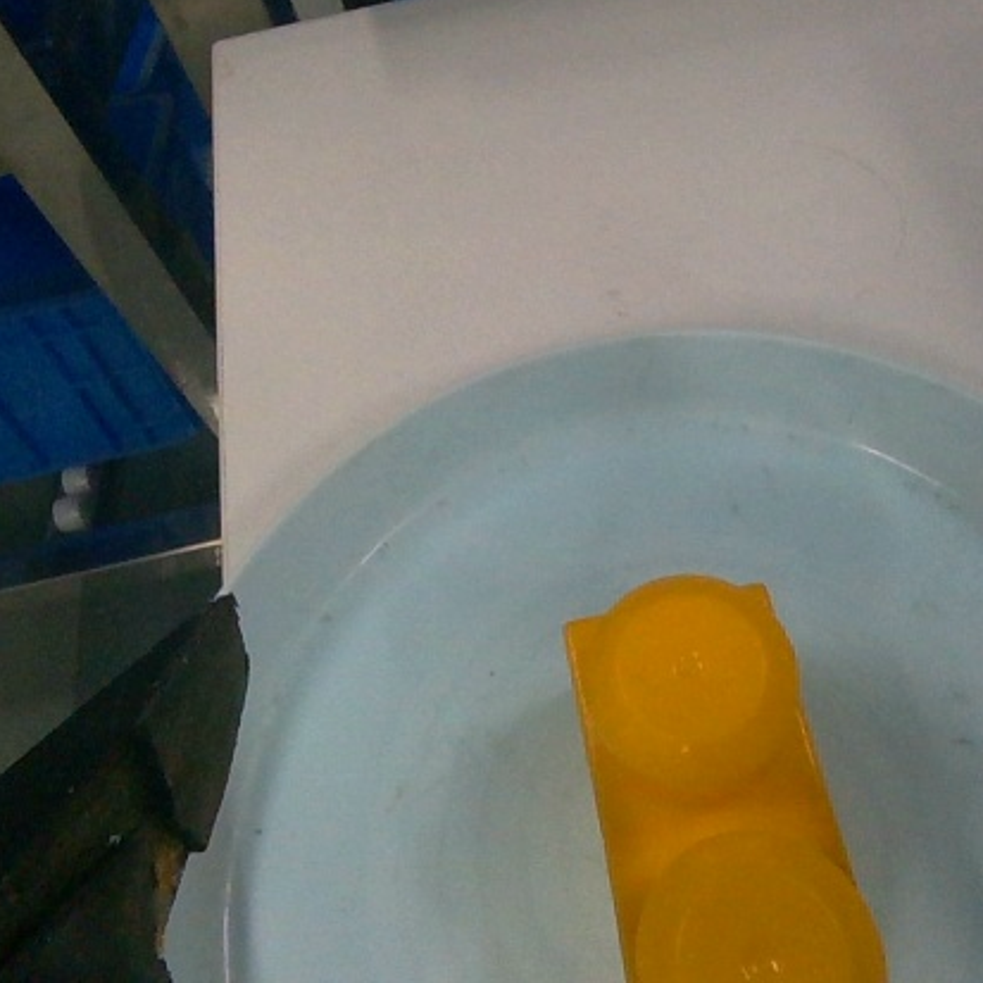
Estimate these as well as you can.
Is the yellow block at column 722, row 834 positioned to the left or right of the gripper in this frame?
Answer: right
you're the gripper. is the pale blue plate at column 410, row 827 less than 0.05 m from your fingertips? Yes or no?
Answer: no
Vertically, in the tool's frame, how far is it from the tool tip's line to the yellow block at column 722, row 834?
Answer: down 0.026 m
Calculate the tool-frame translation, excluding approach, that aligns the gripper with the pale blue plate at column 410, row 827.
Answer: left 0.031 m, down 0.070 m
